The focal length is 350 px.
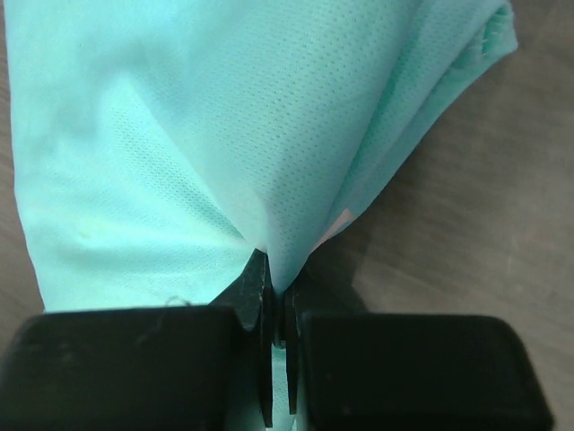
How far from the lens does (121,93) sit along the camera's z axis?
0.512 ft

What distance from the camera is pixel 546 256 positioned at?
126 mm

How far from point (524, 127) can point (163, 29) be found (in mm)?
142

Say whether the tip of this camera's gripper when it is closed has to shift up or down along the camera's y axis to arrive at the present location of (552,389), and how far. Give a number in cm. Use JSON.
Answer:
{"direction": "down", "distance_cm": 5.1}

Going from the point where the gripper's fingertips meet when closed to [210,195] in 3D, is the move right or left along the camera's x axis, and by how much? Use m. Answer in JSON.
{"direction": "left", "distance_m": 0.029}

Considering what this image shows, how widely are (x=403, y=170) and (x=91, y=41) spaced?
0.505 ft

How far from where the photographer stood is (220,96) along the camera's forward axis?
4.84 inches

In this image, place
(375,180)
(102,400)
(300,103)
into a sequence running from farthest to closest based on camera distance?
(375,180) → (300,103) → (102,400)

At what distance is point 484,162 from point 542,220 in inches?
1.11

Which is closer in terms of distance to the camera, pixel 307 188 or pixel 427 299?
pixel 307 188

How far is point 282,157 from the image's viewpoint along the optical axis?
0.11m

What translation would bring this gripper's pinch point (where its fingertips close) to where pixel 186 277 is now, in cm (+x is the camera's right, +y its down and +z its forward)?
(-4.6, 1.2, 1.9)

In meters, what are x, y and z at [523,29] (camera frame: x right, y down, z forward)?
(0.074, -0.059, 0.110)

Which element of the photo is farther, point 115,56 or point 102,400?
point 115,56

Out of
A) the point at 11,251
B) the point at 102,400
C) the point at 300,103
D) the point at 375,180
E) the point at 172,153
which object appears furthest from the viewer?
the point at 11,251

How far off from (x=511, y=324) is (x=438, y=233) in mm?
46

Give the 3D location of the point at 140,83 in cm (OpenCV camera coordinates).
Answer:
(-6.4, -5.7, 15.1)

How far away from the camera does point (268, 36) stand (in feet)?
0.36

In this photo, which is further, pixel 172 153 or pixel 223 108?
pixel 172 153

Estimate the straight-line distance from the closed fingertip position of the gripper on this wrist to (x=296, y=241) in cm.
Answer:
3.8

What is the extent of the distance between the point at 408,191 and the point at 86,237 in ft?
0.53

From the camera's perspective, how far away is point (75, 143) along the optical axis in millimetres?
173

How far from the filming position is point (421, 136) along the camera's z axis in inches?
4.83

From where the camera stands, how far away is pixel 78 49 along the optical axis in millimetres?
169

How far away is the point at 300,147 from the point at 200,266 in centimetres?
8.4

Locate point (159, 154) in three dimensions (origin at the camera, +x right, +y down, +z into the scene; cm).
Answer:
(-5.6, -2.6, 15.1)

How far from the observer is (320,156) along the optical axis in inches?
4.18
